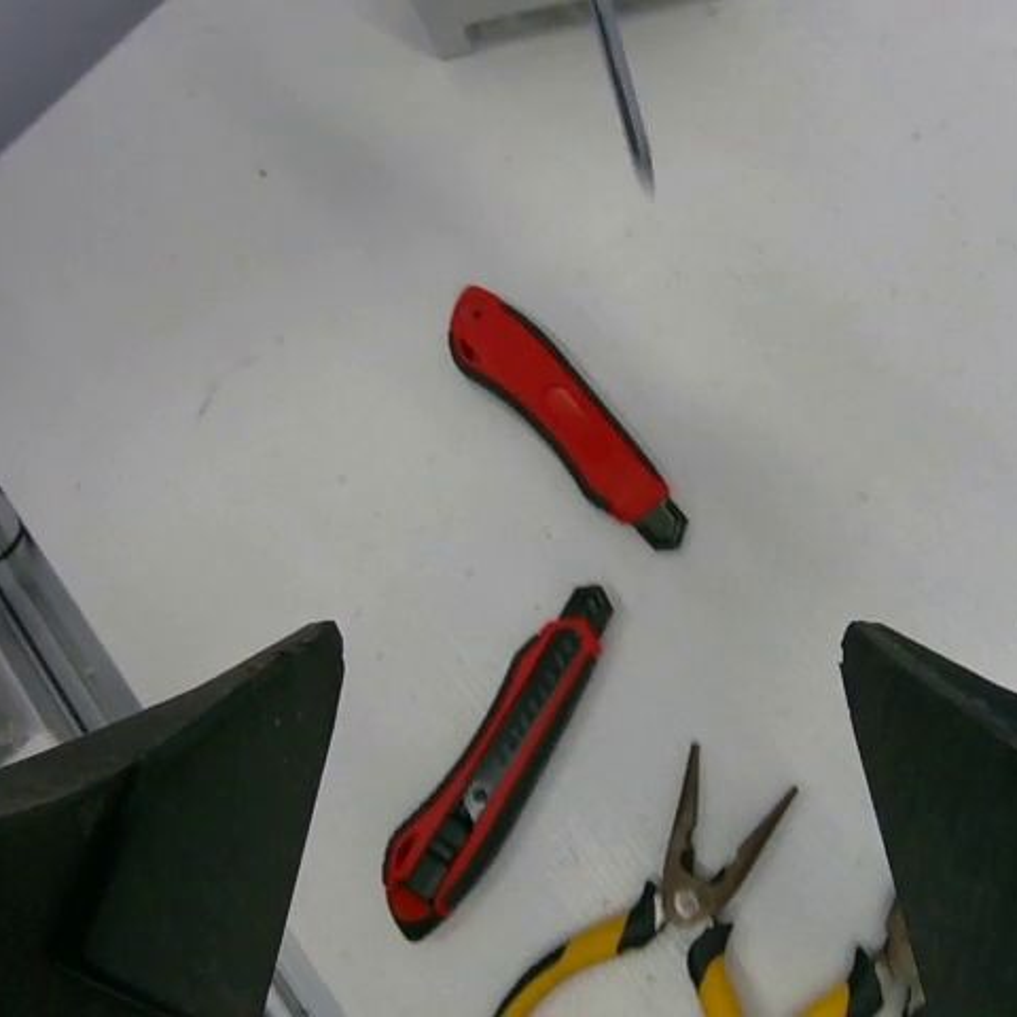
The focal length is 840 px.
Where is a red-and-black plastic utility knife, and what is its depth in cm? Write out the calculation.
Pixel: (507, 354)
Edge pixels: (456, 305), (683, 531)
Size in the image = √((683 − 456)² + (531 − 305)²) = 320 px
True size ≈ 15.3 cm
Distance from the camera = focal length × true size / size in the image = 840 × 15.3 / 320 = 40.2 cm
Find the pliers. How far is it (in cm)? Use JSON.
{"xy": [685, 901], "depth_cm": 31.4}
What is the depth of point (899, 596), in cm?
33.9
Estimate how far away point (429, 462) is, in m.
0.402
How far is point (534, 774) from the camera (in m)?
0.343
